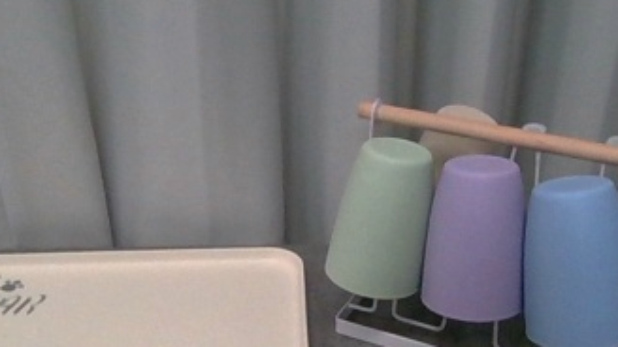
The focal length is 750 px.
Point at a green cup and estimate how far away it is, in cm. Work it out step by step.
Pixel: (374, 259)
Edges: (370, 296), (391, 139)
Apparent size = sqrt((391 - 370)**2 + (296 - 139)**2) = 158 px
True size ~ 12.1 cm
Distance from the camera = focal length * true size / apparent size = 750 * 12.1 / 158 = 57.4 cm
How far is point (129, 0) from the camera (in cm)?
64.0
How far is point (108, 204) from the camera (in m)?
0.753
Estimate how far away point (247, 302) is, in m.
0.672
